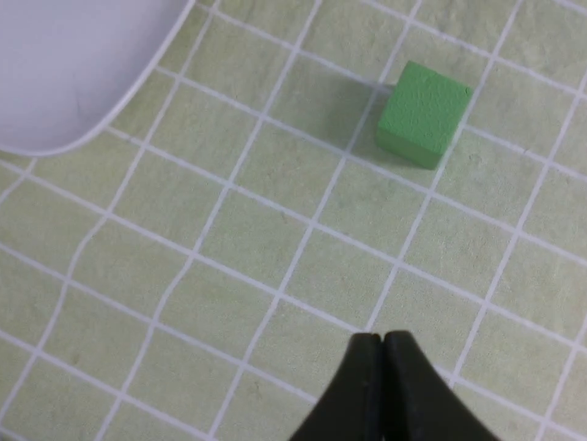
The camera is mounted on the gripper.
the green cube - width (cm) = 3.5
